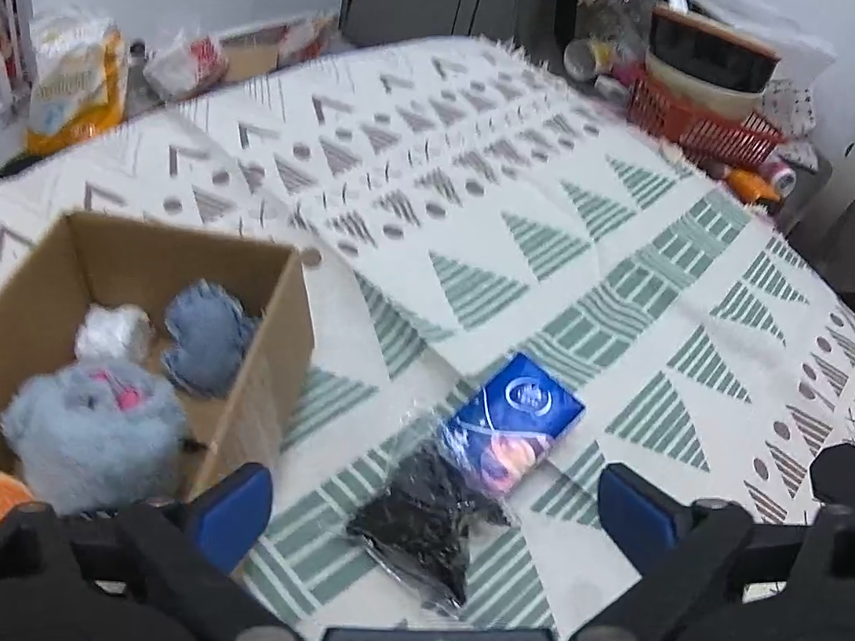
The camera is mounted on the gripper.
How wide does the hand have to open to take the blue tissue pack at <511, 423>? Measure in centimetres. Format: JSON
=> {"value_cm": 5.0}
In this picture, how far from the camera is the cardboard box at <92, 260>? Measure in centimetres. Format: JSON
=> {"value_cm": 30.6}
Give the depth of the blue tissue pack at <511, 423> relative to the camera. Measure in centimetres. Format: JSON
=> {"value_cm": 30.9}
